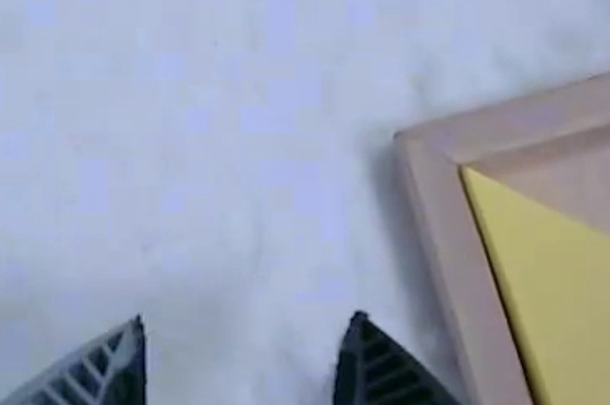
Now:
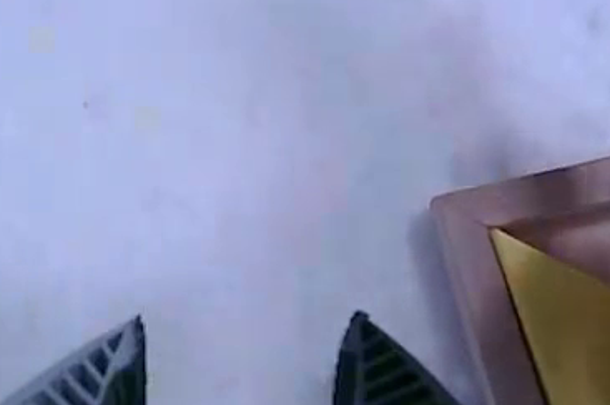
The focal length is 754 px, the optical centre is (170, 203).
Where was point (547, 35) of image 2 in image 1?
out of view
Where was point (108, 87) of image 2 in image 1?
[17, 23]
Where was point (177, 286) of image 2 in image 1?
[111, 252]
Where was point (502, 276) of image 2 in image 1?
[475, 222]
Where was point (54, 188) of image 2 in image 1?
out of view
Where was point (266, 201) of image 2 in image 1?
[207, 149]
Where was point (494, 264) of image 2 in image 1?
[465, 209]
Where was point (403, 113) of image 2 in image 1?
[358, 37]
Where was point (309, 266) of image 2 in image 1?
[259, 220]
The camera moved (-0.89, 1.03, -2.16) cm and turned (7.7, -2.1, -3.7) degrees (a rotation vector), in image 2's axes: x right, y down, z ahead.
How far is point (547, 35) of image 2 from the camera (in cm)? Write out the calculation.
Same point in image 1: out of view, so can't triangulate
Depth ≈ 16.8 cm
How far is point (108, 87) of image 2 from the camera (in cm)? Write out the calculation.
Same point in image 1: (17, 23)
Lens distortion: small
Without the rotation = (17, 23) rotated by (-7.7, 2.1, 3.7) degrees = (57, 120)
Shift in x = 57 - 108 = -51 px
Pixels from centre = 57 - 170 = -113 px
Depth = (focal length · move right - pixels from centre · move ahead) / shift = (754 · (-0.89) - (-113) · (-2.16)) / (-51) = (-671.06 - 244.08) / (-51) = -915.14 / (-51) = 17.9 cm
